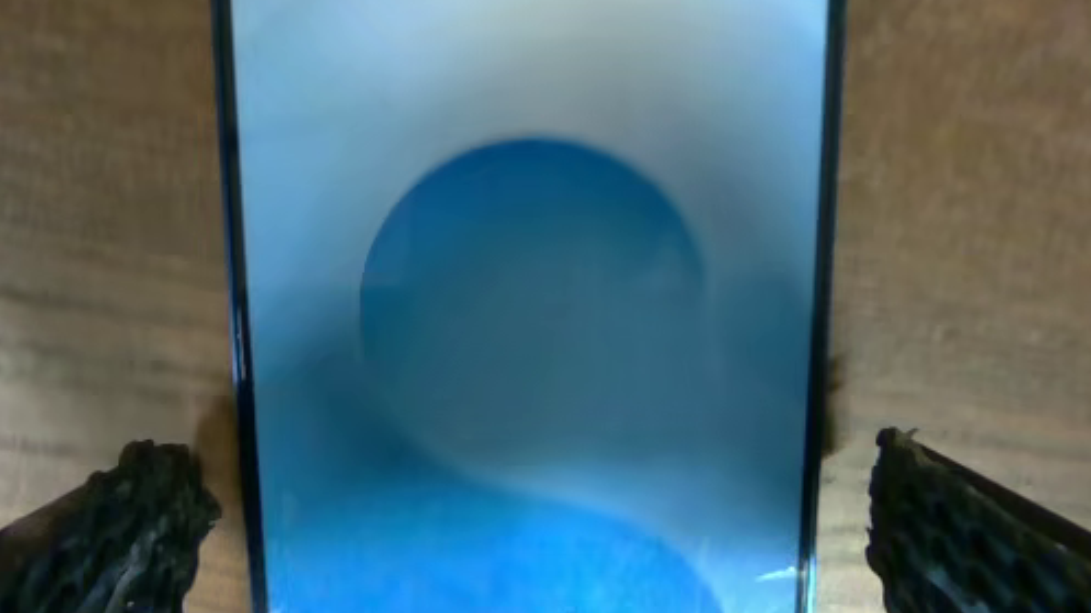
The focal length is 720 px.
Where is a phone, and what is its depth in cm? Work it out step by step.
Location: (527, 77)
Edge pixels: (231, 262), (828, 262)
Apparent span = 828 − 231 = 597 px
Actual span ≈ 8.0 cm
Distance = focal length × actual span / apparent span = 720 × 8.0 / 597 = 9.6 cm
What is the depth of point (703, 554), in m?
0.101
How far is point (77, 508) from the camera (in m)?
0.073
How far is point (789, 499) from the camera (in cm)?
10.2
